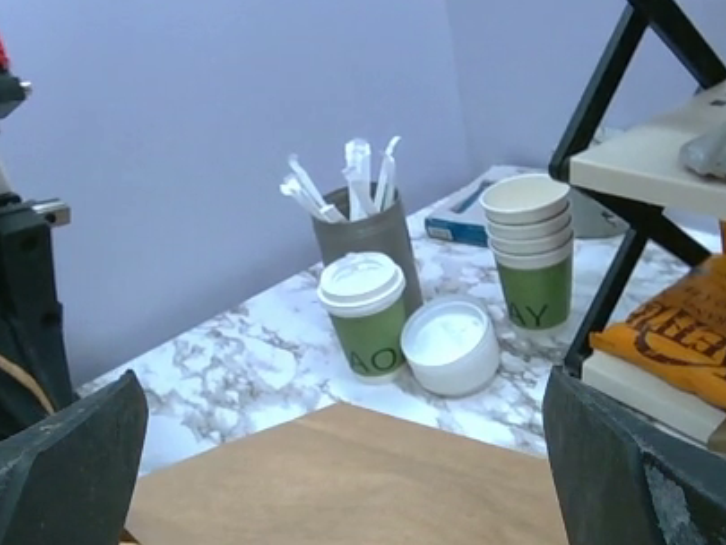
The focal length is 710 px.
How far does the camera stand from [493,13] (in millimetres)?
1018

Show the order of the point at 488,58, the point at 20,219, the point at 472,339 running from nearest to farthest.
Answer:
the point at 20,219 → the point at 472,339 → the point at 488,58

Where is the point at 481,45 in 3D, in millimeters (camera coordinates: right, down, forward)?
(177, -338, 1064)

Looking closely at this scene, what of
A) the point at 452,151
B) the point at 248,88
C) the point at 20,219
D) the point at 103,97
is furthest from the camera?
the point at 452,151

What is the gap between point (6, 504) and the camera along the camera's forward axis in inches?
3.64

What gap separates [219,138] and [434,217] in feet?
1.018

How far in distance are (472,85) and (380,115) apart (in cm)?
16.5

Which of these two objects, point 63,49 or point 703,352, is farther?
point 63,49

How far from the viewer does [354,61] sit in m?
1.013

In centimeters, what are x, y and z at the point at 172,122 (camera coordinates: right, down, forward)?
(-23.5, -18.5, 88.2)

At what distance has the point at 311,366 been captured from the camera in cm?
79.9

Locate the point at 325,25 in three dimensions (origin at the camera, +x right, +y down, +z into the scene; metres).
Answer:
(-0.051, -0.334, 0.972)

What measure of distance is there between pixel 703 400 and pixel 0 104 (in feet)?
1.808

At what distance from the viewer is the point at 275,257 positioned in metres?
1.017

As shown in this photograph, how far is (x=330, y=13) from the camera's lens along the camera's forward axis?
0.971 metres

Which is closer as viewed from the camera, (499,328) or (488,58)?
(499,328)

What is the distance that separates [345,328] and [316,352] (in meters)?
0.125

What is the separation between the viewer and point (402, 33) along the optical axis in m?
1.048

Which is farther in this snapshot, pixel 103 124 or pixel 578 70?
pixel 578 70

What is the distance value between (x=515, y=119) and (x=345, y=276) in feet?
1.639

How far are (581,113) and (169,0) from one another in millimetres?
521

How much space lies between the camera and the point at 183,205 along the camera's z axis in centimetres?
91.7

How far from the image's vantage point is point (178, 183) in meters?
0.905
